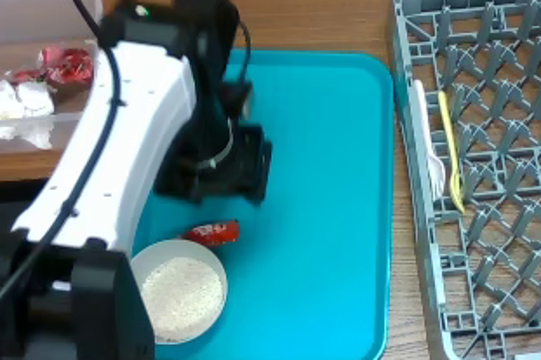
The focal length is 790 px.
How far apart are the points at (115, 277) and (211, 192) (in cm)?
30.8
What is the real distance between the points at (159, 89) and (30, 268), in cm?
15.0
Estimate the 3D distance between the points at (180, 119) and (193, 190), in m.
0.174
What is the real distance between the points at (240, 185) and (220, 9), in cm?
16.4
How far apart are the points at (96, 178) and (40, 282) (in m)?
0.076
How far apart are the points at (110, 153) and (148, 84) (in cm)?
6.7
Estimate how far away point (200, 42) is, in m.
0.600
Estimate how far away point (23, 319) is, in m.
0.505
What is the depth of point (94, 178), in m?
0.501
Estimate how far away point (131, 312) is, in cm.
48.9
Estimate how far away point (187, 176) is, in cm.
74.3
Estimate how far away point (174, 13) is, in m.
0.598
